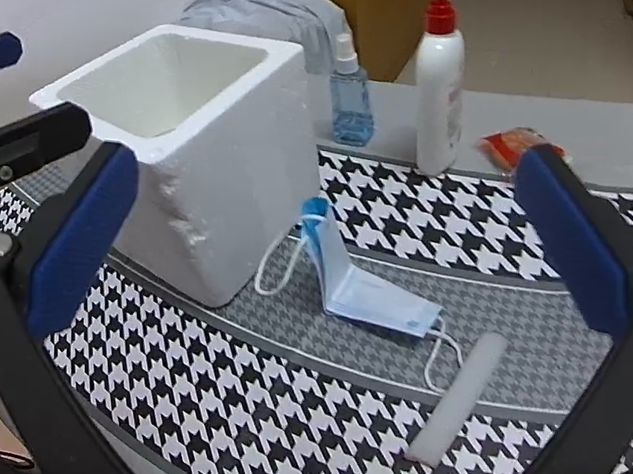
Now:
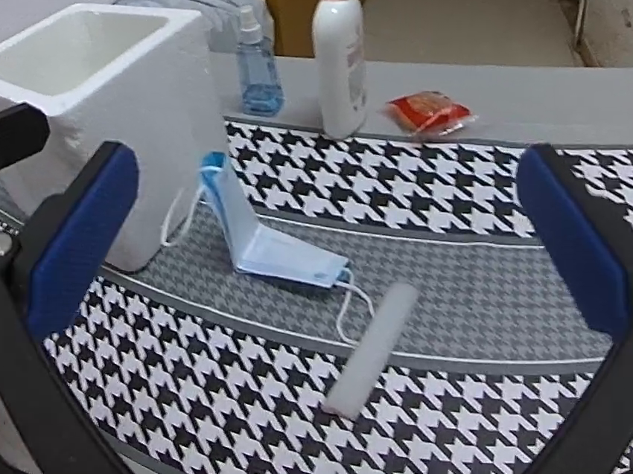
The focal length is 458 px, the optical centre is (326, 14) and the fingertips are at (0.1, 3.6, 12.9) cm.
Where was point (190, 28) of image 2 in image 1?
[291, 64]
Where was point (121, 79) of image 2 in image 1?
[221, 122]
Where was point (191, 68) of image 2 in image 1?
[291, 106]
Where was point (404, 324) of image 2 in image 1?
[490, 374]
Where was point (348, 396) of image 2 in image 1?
[430, 443]
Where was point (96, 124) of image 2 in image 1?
[194, 170]
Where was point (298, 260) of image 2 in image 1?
[390, 306]
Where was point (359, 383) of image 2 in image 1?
[442, 431]
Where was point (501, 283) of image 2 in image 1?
[586, 334]
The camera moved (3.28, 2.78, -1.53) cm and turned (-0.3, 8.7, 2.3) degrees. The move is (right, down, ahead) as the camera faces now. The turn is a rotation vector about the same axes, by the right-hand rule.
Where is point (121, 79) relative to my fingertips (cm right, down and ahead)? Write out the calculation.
In image 1: (221, 122)
Lens distortion: large, but it has little effect on this depth
Without the rotation = (221, 122) rotated by (0.3, -8.7, -2.3) degrees = (149, 130)
Parallax in y = 130 − 79 = 51 px
Pixels from centre = 130 − 14 = 116 px
Depth = (focal length × move down − pixels from centre × move ahead) ÷ parallax = (458 × 2.78 − 116 × (-1.53)) ÷ 51 = (1273.24 − (-177.48)) ÷ 51 = 1450.72 ÷ 51 = 28.4 cm
Right of the camera ≈ -13.8 cm
Down from the camera ≈ 4.4 cm
From the fingertips = (right, down, depth) − fingertips = (-13.8, 4.4, 28.4) − (0.1, 3.6, 12.9) = (-13.9, 0.8, 15.5) cm
Would closing now pinch that exact spot? no
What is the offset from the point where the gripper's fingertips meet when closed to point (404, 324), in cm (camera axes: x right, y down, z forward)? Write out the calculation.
In image 1: (490, 374)
Lens distortion: too large to triangulate
Estimated depth ≈ 24.5 cm
Right of the camera ≈ 5.1 cm
Down from the camera ≈ 20.2 cm
From the fingertips = (right, down, depth) − fingertips = (5.1, 20.2, 24.5) − (0.1, 3.6, 12.9) = (5.0, 16.6, 11.6) cm
Would closing now pinch that exact spot? no
